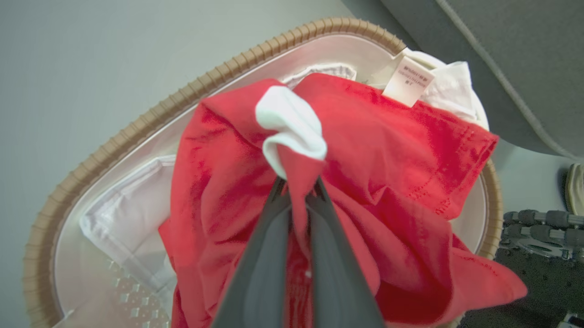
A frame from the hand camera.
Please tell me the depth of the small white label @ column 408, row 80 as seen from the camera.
The camera is 16.7 cm from the small white label @ column 408, row 80.
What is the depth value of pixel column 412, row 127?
Pixel column 412, row 127 sits about 16.8 cm away.
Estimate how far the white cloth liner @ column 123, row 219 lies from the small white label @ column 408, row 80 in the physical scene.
Roughly 22.3 cm.
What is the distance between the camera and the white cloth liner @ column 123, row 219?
Approximately 14.1 cm.
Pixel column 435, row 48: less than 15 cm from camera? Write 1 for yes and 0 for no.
0
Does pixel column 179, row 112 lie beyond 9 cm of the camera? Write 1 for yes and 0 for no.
1
